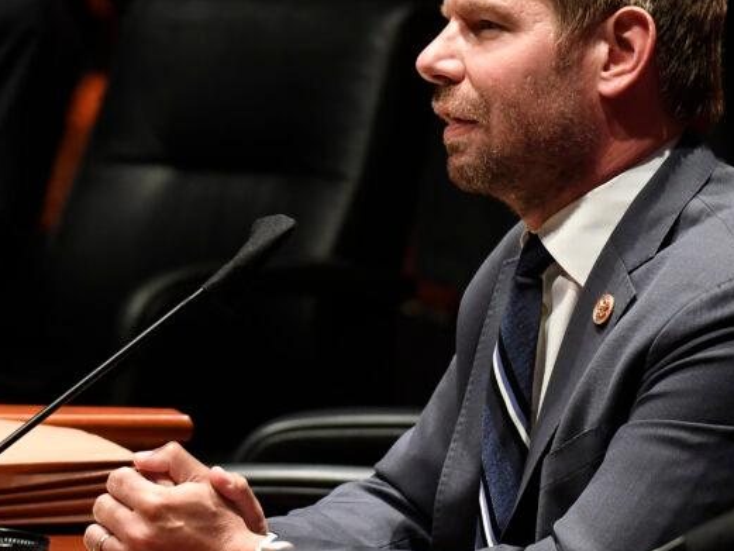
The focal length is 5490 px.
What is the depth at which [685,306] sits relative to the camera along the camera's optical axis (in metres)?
4.08

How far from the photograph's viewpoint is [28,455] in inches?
181

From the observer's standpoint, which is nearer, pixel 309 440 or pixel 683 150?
pixel 683 150

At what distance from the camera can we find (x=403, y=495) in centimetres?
477

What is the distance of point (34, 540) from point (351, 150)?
376cm

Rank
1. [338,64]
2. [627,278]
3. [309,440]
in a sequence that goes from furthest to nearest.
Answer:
[338,64]
[309,440]
[627,278]

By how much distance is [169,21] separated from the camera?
795 cm

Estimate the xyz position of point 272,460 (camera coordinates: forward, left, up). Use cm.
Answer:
(643, 11, -22)

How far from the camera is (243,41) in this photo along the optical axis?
780 centimetres

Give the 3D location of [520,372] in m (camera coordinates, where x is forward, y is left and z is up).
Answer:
(4.40, -0.12, -0.08)

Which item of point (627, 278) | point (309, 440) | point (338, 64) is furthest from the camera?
point (338, 64)

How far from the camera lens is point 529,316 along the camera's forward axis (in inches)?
175

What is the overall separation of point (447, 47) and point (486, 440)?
319 mm

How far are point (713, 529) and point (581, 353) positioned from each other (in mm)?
1254

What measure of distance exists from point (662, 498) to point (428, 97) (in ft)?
12.1

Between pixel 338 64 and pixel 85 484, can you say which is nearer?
pixel 85 484

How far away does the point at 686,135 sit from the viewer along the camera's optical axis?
14.5 feet

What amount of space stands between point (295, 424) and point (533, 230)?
5.81ft

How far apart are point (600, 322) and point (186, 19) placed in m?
3.74

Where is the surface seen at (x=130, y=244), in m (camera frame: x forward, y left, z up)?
(7.79, 0.34, 0.04)

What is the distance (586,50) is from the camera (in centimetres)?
433

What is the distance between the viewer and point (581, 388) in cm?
416
